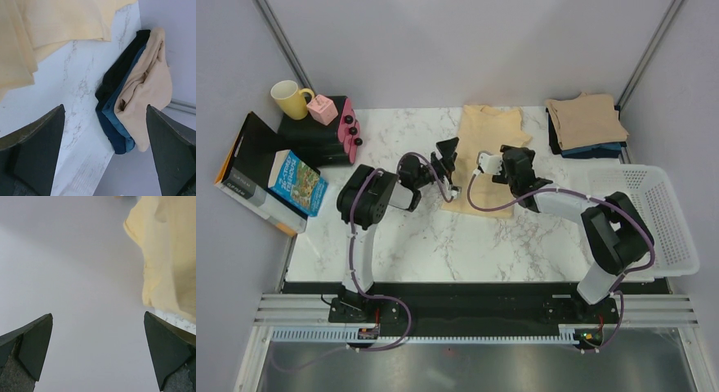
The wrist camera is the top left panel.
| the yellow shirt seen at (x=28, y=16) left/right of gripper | left |
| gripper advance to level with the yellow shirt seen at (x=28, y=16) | 10.6 cm |
